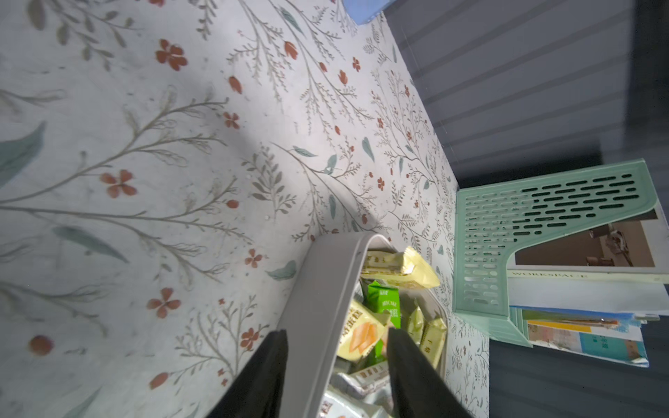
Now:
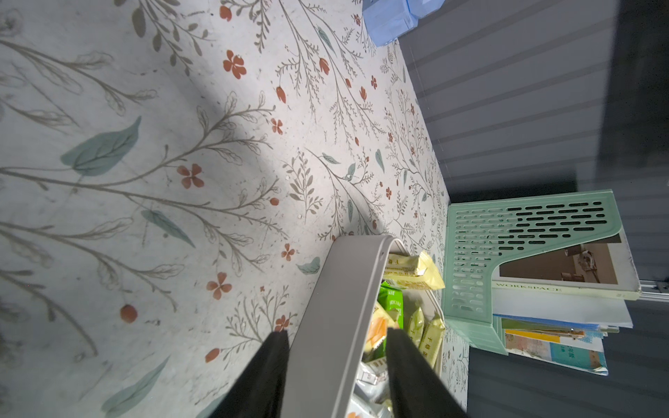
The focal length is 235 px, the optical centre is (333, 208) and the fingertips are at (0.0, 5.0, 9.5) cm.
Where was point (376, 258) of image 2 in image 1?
[352, 259]
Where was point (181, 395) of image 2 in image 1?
out of view
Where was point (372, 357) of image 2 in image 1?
[362, 366]
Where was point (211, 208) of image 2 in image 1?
[148, 217]
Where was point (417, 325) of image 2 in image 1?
[416, 326]
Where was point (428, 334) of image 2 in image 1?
[428, 336]
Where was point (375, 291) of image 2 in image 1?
[349, 295]
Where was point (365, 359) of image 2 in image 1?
[352, 369]
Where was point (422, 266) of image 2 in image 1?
[409, 263]
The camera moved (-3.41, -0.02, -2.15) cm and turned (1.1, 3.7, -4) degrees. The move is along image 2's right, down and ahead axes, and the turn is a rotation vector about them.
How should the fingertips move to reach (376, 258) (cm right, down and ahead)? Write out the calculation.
Same point in image 1: (352, 259)
Lens distortion: small
Without the rotation = (352, 259) rotated by (-1.1, -3.7, 4) degrees = (333, 264)
Disparity in x = 333 - 376 = -43 px
Pixels from centre = 333 - 333 = 0 px
Depth = (focal length * move right - pixels from centre * move ahead) / disparity = (235 * (-3.41) - 0 * (-2.15)) / (-43) = (-801.35 - 0) / (-43) = -801.35 / (-43) = 18.6 cm
Right of the camera: about 3.4 cm
Down from the camera: about 3.7 cm
Offset = (right, down, depth) - fingertips = (3.4, 3.7, 18.6) - (0.0, 5.0, 9.5) = (3.4, -1.3, 9.1) cm
Would the fingertips close on that exact spot? no
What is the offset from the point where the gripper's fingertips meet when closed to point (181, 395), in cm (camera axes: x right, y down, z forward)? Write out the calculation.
Same point in image 1: out of view, so can't triangulate
Depth: about 12.2 cm
Right of the camera: about -7.9 cm
Down from the camera: about 9.1 cm
Offset = (right, down, depth) - fingertips = (-7.9, 9.1, 12.2) - (0.0, 5.0, 9.5) = (-7.9, 4.1, 2.7) cm
Would the fingertips close on that exact spot? no
